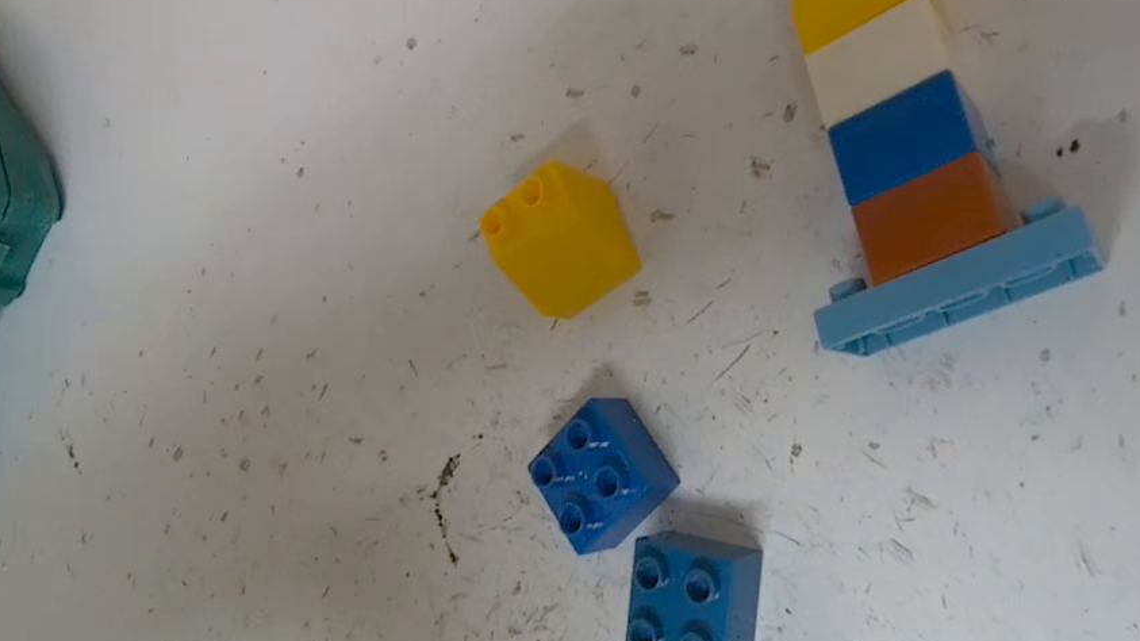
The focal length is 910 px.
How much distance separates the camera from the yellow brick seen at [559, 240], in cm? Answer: It's 27.0 centimetres away.
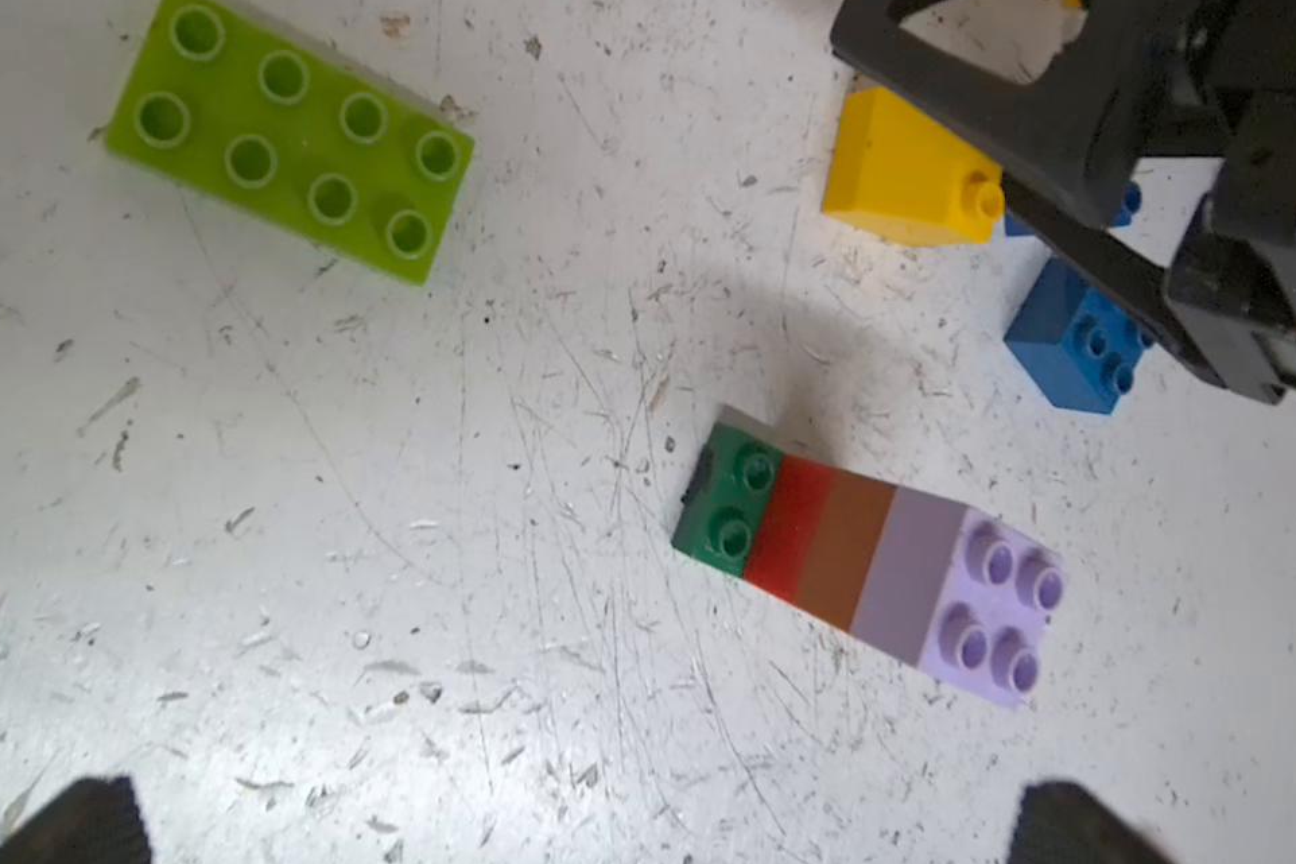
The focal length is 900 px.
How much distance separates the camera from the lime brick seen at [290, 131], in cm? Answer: It's 17.2 centimetres away.
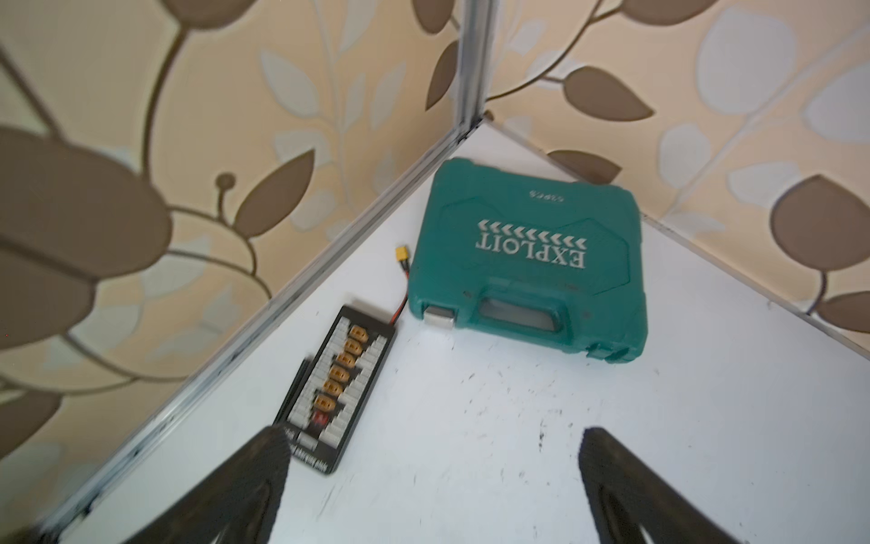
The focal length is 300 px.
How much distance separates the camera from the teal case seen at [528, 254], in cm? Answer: It's 32.3 centimetres away.
